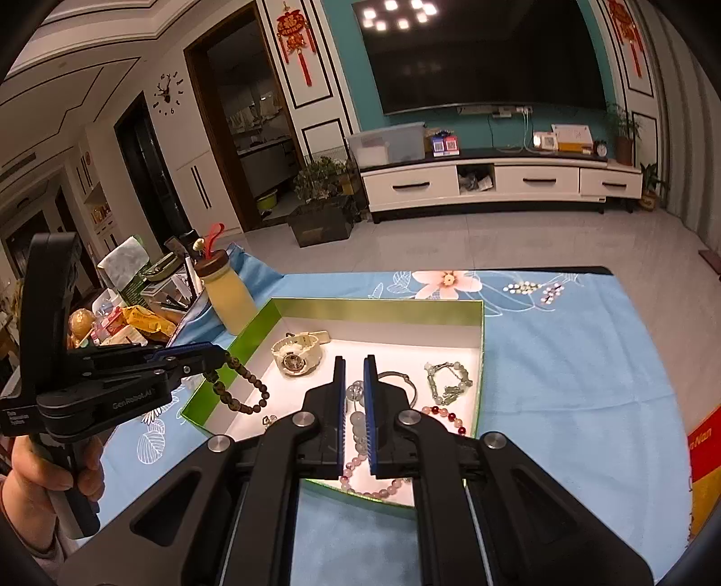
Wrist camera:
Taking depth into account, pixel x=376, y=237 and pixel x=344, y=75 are 120.6 cm apart.
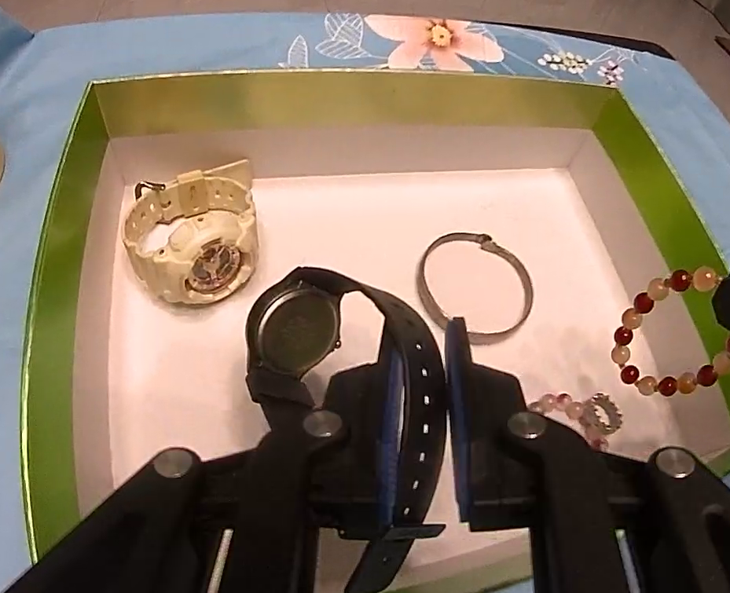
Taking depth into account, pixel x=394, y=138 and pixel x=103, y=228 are 15.1 cm apart.
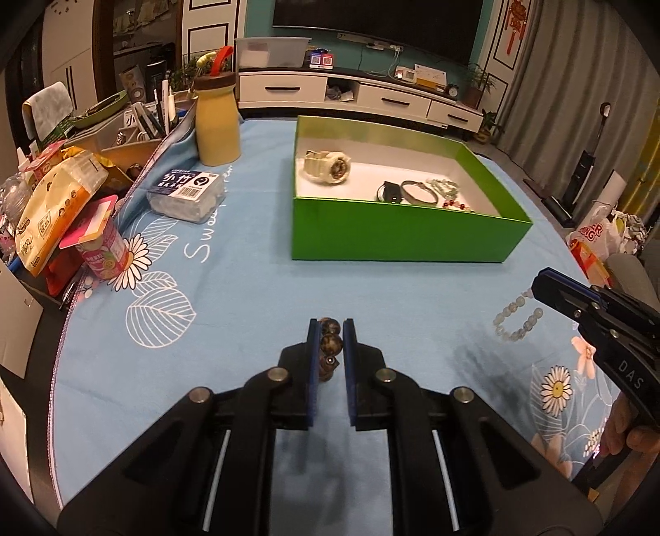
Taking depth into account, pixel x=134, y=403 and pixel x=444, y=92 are 246.7 cm apart.
